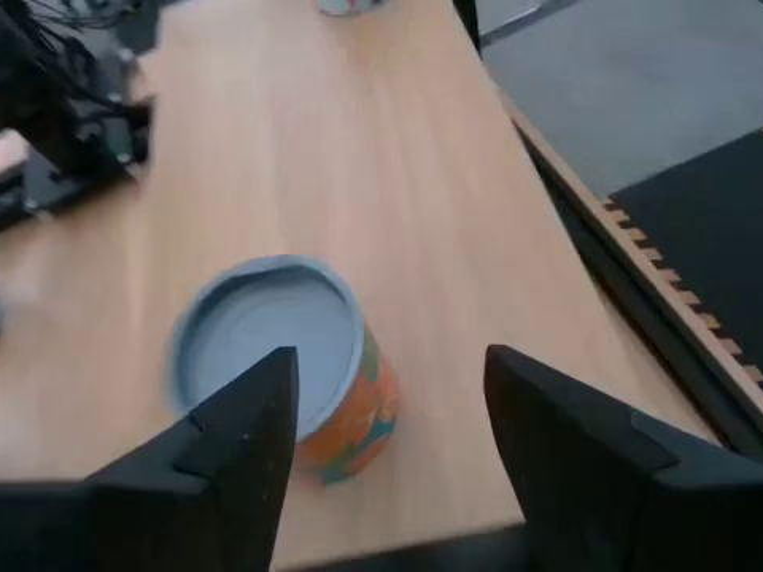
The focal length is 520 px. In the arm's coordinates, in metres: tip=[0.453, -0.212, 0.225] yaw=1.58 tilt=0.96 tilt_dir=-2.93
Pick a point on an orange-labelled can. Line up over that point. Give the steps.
Orange-labelled can: pixel (353, 417)
Going straight down, the gripper lands at: (448, 462)
Gap right in the image ≈ -0.020 m
Gap up in the image ≈ 0.003 m
Image right, in the arm's axes = (cos(yaw), sin(yaw)) = (cos(1.58), sin(1.58)) = (-0.009, 1.000)
Image up, in the arm's axes = (-sin(yaw), cos(yaw)) = (-1.000, -0.009)
Move = gap right * image right + gap up * image up = -0.020 * (-0.009, 1.000) + 0.003 * (-1.000, -0.009) = (-0.003, -0.020) m
Goal = tip + move = (0.453, -0.212) + (-0.003, -0.020) = (0.450, -0.232) m
Distance to move = sqrt((-0.003)^2 + (-0.020)^2) = 0.02022 m
Lined up already (within 0.02 m)? 0.02022 >= 0.02, so no
